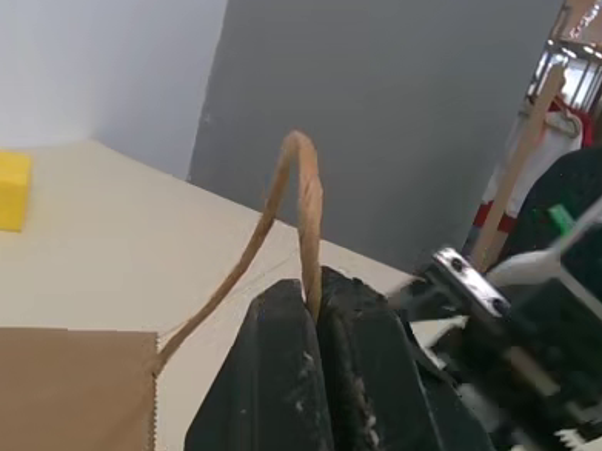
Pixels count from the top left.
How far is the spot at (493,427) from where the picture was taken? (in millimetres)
200 mm.

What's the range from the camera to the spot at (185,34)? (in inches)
36.3 in.

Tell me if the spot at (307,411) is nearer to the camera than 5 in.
Yep.

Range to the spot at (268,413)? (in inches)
2.4 in.

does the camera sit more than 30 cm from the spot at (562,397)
Nope.

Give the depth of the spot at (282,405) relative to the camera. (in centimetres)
6.2 cm.

